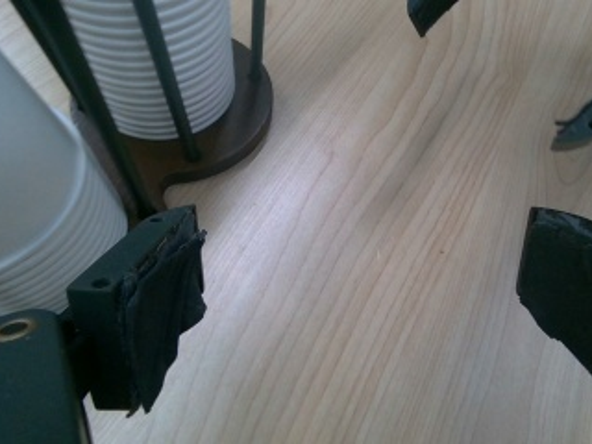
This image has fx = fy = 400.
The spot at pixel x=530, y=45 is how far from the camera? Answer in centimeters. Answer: The depth is 29.2 centimeters.
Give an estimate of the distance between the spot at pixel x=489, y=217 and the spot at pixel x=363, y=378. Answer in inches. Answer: About 4.5 inches, straight-line.
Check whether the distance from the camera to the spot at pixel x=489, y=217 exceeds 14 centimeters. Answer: Yep.
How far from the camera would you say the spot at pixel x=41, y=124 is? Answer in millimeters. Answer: About 122 millimeters.
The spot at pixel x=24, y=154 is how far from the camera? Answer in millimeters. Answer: Approximately 115 millimeters.
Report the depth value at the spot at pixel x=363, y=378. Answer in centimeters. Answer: Approximately 17.2 centimeters.
